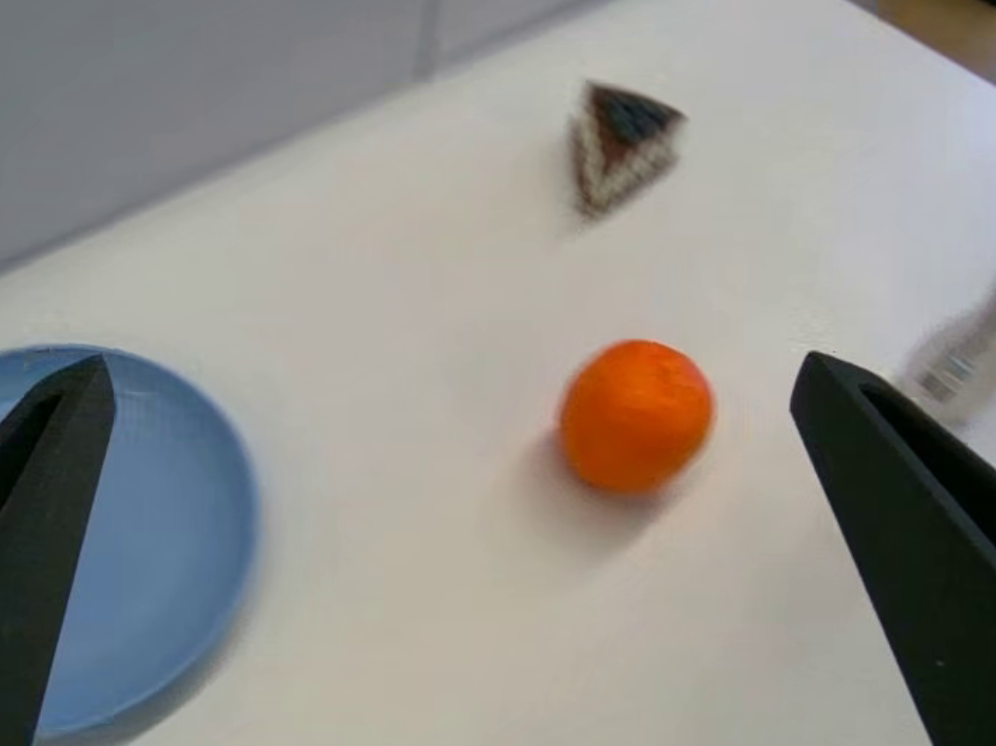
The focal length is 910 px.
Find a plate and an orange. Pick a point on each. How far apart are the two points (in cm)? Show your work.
Plate: at (174, 519), depth ≈ 43.9 cm
Orange: at (637, 413), depth ≈ 42.7 cm
Difference across the image ≈ 22.7 cm
Depth difference = 43.9 - 42.7 = 1.2 cm
Straight-line distance = sqrt(difference across the image^2 + depth difference^2) = sqrt(22.7^2 + 1.2^2) = 22.7 cm
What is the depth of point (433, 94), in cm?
66.1
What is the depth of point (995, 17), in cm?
223.4
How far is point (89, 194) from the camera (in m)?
0.53
